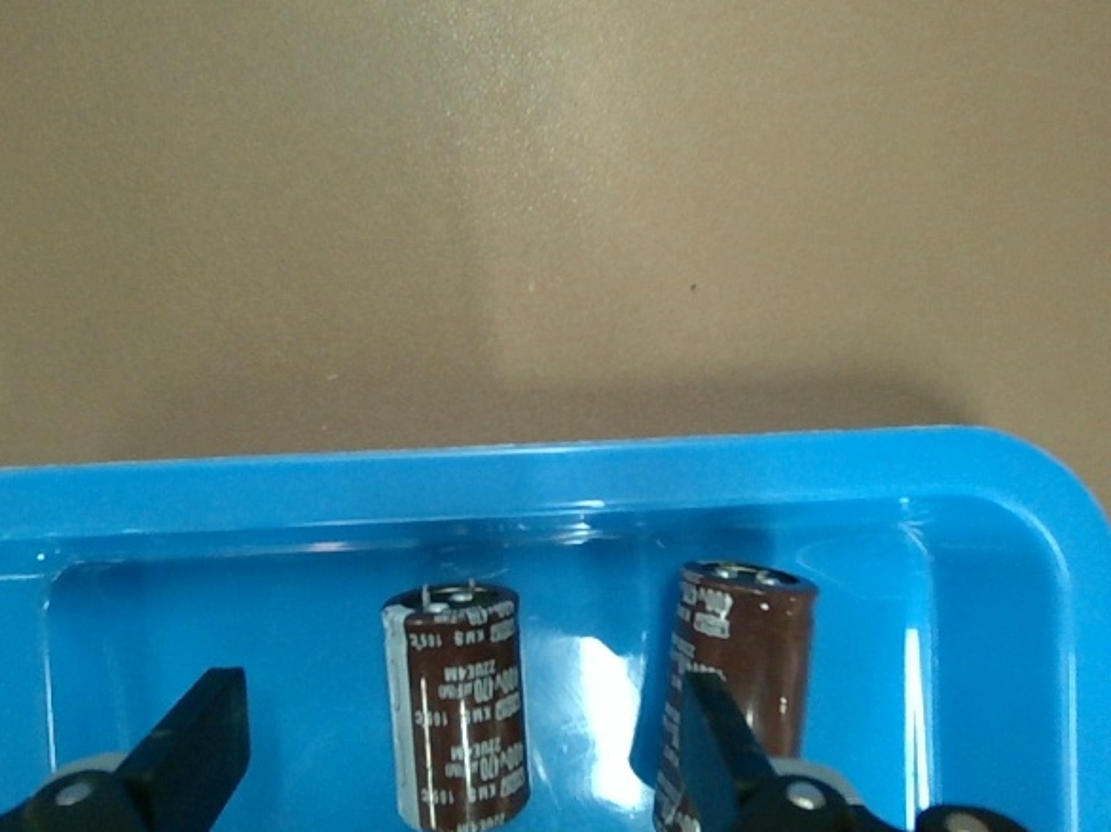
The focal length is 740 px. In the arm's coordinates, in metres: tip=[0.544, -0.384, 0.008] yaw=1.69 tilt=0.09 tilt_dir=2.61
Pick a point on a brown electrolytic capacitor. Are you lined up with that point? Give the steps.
Brown electrolytic capacitor: pixel (452, 635)
Spot straight below the gripper: (464, 712)
Offset right in the image ≈ -0.001 m
Offset up in the image ≈ 0.022 m
Image right, in the arm's axes = (cos(yaw), sin(yaw)) = (cos(1.69), sin(1.69)) = (-0.119, 0.993)
Image up, in the arm's axes = (-sin(yaw), cos(yaw)) = (-0.993, -0.119)
Move = offset right * image right + offset up * image up = -0.001 * (-0.119, 0.993) + 0.022 * (-0.993, -0.119) = (-0.022, -0.004) m
New position = tip + move = (0.544, -0.384) + (-0.022, -0.004) = (0.522, -0.388) m
Length of the move = sqrt((-0.022)^2 + (-0.004)^2) = 0.022 m
Lined up (within 0.02 m)? 0.022 >= 0.02, so no
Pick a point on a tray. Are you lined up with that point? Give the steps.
Tray: pixel (69, 596)
Spot straight below the gripper: (464, 712)
Offset right in the image ≈ -0.093 m
Offset up in the image ≈ 0.026 m
Image right, in the arm's axes = (cos(yaw), sin(yaw)) = (cos(1.69), sin(1.69)) = (-0.119, 0.993)
Image up, in the arm's axes = (-sin(yaw), cos(yaw)) = (-0.993, -0.119)
Move = offset right * image right + offset up * image up = -0.093 * (-0.119, 0.993) + 0.026 * (-0.993, -0.119) = (-0.015, -0.095) m
New position = tip + move = (0.544, -0.384) + (-0.015, -0.095) = (0.529, -0.479) m
Length of the move = sqrt((-0.015)^2 + (-0.095)^2) = 0.096 m
Lined up (within 0.02 m)? 0.096 >= 0.02, so no
